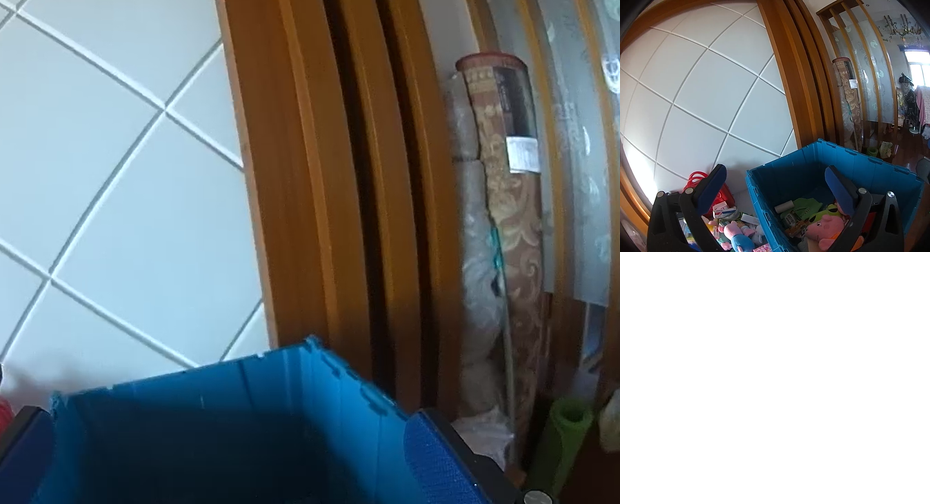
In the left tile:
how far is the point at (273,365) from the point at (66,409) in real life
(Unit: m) 0.315
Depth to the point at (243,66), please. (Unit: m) 0.772
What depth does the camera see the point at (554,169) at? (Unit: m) 1.134
